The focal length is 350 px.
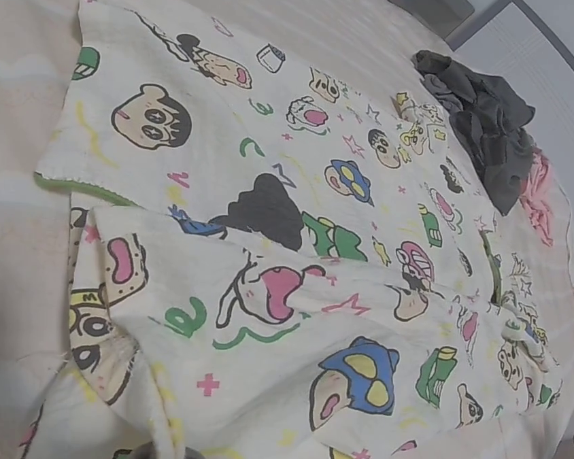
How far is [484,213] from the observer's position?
49.9 cm

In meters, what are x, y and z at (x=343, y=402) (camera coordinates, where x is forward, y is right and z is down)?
(0.119, 0.022, 0.059)

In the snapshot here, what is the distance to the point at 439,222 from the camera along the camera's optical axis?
37.2 centimetres

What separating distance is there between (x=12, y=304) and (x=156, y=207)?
0.069 metres

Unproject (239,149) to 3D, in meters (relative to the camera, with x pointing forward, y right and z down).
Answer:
(0.182, -0.023, -0.041)

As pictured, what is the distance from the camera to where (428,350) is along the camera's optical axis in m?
0.206

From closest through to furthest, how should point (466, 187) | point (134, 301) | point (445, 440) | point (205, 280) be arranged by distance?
1. point (134, 301)
2. point (205, 280)
3. point (445, 440)
4. point (466, 187)

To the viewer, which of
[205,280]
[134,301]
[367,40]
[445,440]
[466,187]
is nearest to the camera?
[134,301]

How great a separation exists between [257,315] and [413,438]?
0.117m

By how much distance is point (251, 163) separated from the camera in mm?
181

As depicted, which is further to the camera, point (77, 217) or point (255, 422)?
point (77, 217)

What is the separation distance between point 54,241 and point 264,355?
8.9 cm

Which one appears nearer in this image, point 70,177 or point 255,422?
point 255,422

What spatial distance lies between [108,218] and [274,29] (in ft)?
1.107

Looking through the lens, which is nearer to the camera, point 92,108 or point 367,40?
point 92,108

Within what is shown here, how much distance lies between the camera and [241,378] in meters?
0.106

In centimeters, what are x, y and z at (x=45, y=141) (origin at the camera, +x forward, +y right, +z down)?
(12.8, -10.1, -4.2)

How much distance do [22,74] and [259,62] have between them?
0.192 m

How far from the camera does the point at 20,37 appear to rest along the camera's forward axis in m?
0.145

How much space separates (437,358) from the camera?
0.748 ft

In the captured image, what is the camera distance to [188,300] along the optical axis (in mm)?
108

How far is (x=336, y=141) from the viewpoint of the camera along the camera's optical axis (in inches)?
11.80

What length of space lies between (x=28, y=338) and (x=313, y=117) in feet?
0.863
